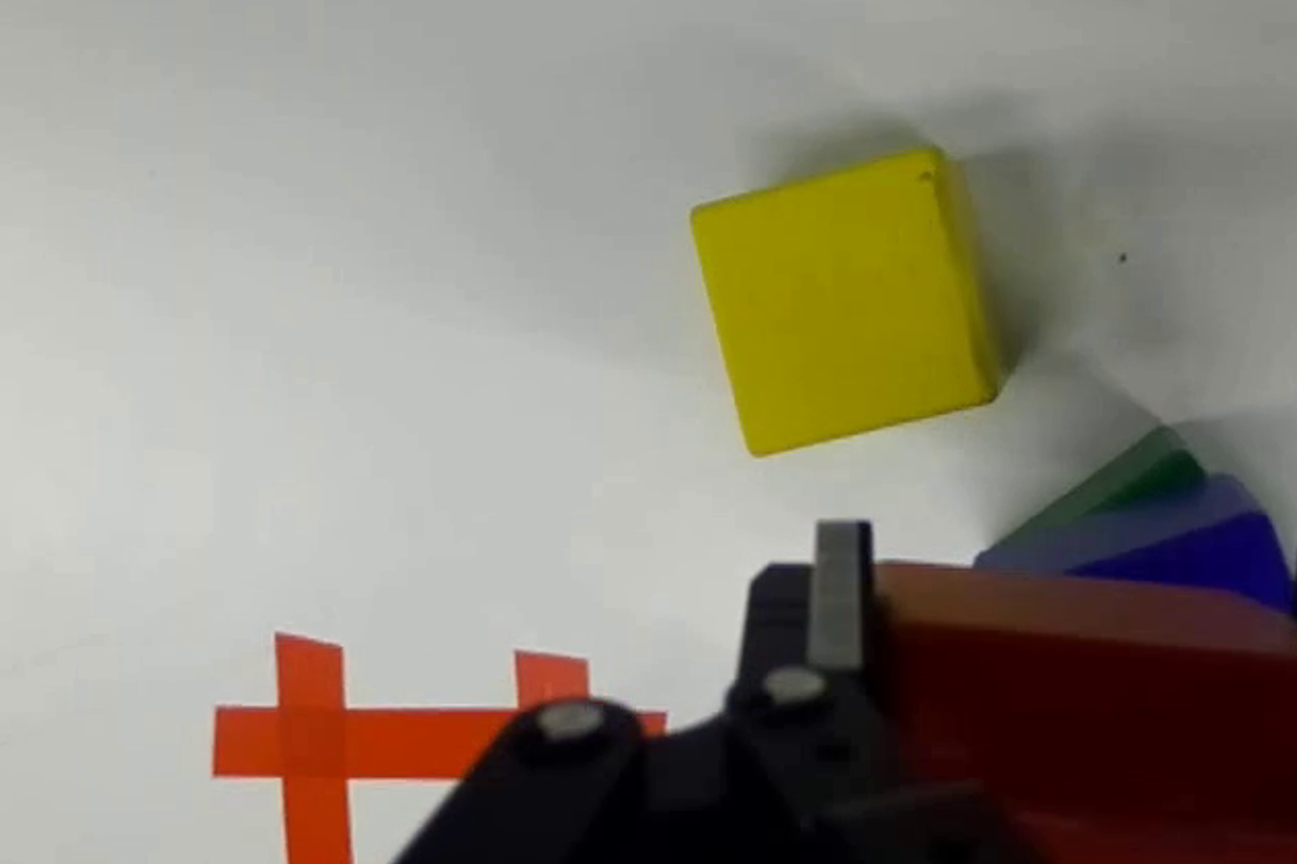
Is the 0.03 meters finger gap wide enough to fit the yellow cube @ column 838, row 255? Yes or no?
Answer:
No.
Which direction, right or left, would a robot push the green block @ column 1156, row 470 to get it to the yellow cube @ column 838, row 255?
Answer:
Left.
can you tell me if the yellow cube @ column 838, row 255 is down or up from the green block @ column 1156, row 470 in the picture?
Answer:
Up.
